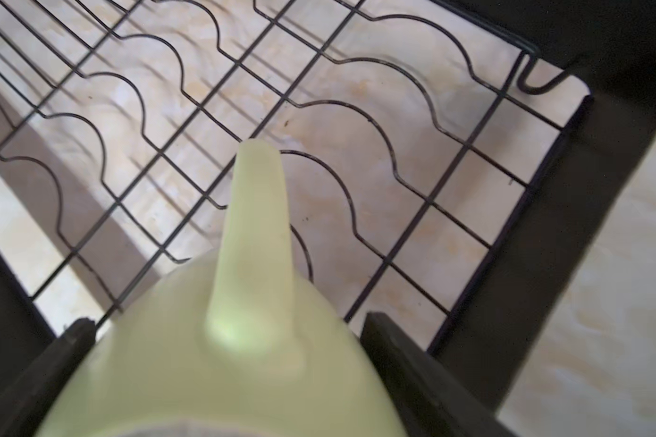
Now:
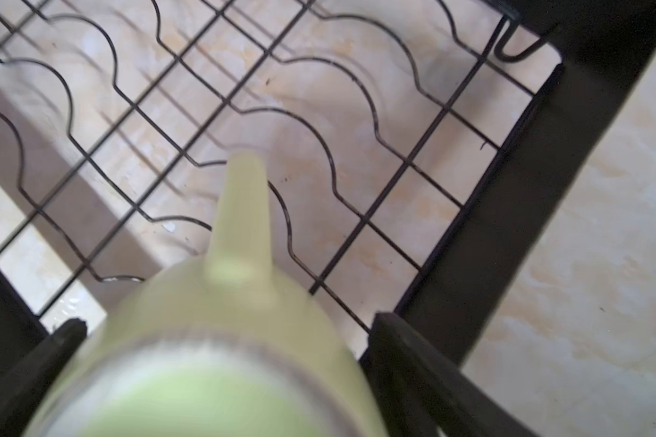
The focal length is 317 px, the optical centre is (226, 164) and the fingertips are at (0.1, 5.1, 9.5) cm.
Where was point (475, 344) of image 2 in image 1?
[511, 386]
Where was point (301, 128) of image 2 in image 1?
[319, 168]
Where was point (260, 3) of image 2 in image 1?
[277, 49]
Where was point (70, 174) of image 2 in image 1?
[103, 217]
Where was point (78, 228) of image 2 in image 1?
[109, 269]
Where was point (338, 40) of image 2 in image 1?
[353, 81]
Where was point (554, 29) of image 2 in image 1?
[577, 61]
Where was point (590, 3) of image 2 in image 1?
[613, 34]
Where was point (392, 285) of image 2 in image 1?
[421, 327]
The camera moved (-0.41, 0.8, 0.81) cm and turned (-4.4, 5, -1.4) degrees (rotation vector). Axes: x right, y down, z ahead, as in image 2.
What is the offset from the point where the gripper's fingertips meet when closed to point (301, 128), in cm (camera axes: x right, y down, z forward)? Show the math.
Match in image 1: (319, 168)
Lens distortion: small, but non-square pixels can throw off triangulation
Estimated depth ≈ 17.5 cm
Right of the camera ≈ 4.1 cm
Down from the camera ≈ -1.8 cm
Offset = (right, down, depth) - fingertips = (4.1, -1.8, 17.5) - (0.1, 5.1, 9.5) = (4.0, -6.9, 8.0) cm
Between the fingers? no
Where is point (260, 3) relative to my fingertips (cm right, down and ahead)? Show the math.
Match in image 1: (277, 49)
Lens distortion: small, but non-square pixels can throw off triangulation
Estimated depth ≈ 18.9 cm
Right of the camera ≈ 2.0 cm
Down from the camera ≈ -8.9 cm
Offset = (right, down, depth) - fingertips = (2.0, -8.9, 18.9) - (0.1, 5.1, 9.5) = (1.9, -14.0, 9.4) cm
Between the fingers? no
